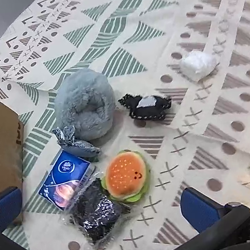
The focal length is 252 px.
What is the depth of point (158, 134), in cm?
31.1
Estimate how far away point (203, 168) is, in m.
0.26
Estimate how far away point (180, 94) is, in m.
0.33
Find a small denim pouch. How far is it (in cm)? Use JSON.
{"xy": [76, 142], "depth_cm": 30.2}
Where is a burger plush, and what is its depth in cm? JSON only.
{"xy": [125, 175], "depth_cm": 27.7}
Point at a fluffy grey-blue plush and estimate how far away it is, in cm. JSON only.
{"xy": [86, 108], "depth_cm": 30.6}
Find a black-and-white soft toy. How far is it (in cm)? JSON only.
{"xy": [145, 106], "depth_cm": 30.7}
